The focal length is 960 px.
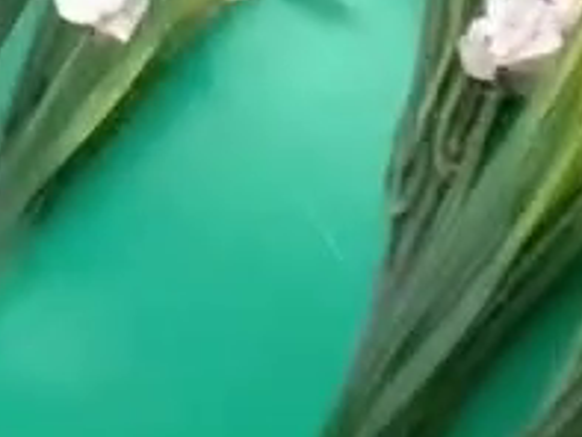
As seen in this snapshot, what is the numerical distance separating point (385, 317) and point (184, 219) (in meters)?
0.088

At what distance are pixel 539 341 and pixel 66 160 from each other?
0.187 m

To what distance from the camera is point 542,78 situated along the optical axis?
0.757 ft

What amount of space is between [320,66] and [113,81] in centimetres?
7.1

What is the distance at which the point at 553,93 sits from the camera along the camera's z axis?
20.7 centimetres

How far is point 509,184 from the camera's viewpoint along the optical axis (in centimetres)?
20.9

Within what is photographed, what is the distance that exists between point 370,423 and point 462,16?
0.352ft

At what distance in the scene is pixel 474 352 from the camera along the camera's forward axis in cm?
20.6

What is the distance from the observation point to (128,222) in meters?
0.304

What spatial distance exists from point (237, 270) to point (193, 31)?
0.330 ft

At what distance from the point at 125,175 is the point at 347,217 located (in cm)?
8.9

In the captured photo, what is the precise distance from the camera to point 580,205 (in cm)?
19.7

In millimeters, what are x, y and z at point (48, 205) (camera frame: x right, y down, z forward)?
(-74, -3, 330)

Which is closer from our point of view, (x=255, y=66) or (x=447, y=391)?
(x=447, y=391)

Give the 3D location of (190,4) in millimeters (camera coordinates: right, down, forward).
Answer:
(-29, -68, 331)

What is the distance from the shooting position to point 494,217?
21.0cm

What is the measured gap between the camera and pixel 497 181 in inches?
8.33

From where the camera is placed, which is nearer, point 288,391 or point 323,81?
point 288,391

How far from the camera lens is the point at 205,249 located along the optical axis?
0.918 feet

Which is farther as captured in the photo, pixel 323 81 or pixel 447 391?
pixel 323 81

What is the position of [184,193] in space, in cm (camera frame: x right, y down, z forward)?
(-2.9, -0.7, 29.7)
